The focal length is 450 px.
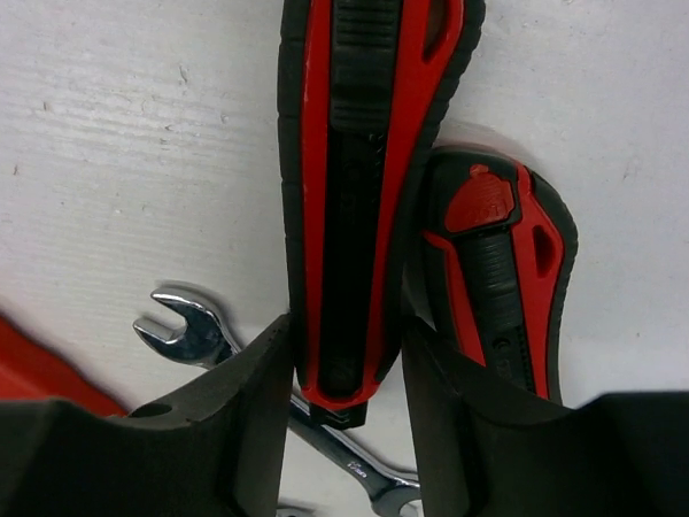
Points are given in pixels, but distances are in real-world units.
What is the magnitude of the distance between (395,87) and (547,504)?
78 mm

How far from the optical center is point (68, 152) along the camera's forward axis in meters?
0.120

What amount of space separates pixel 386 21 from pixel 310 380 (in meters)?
0.101

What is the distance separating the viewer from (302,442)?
0.608ft

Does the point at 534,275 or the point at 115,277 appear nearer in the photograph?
the point at 534,275

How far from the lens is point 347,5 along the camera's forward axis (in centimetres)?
8.5

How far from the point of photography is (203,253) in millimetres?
136

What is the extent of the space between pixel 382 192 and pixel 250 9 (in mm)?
50

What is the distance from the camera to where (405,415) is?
0.173m

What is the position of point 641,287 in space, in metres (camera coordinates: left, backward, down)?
(-0.092, -0.137, 0.009)

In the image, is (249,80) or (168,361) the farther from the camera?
(168,361)

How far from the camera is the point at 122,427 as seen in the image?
0.138 feet

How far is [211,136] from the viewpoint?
0.382ft

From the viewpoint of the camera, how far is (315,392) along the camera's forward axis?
0.142 meters

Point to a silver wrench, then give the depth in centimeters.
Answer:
(200, 334), 15.0 centimeters

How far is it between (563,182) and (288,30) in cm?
8.0

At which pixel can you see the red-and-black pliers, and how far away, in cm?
(365, 149), 10.1 cm

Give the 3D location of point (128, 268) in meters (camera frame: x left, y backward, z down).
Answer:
(0.067, -0.140, 0.003)

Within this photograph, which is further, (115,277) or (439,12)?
(115,277)
